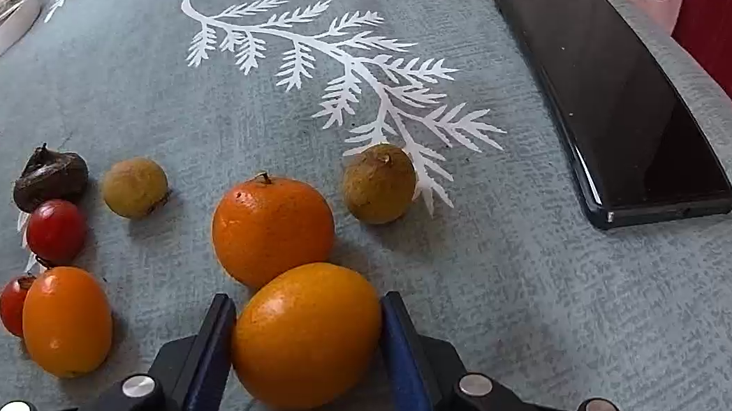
Question: If this photo were flipped top-to-bottom, would the red fruit at (56, 227) be to the right or left of the orange at (304, 337)?
Answer: Left.

Question: Which side edge of the image does the orange at (304, 337) fail to be nearer to than the red fruit at (56, 227), right or left?
Answer: Left.

Question: If you convert top-origin pixel y to y-up coordinates using y' = height - y, which has the larger y', the red fruit at (56, 227) or the orange at (304, 337)?
Answer: The red fruit.

Question: Dragging both straight at the camera, does the red fruit at (56, 227) reach it before the orange at (304, 337)?
Answer: No.

Question: A rope from the camera is just long enough to reach the red fruit at (56, 227). Would it reach the orange at (304, 337) too?
Answer: Yes.

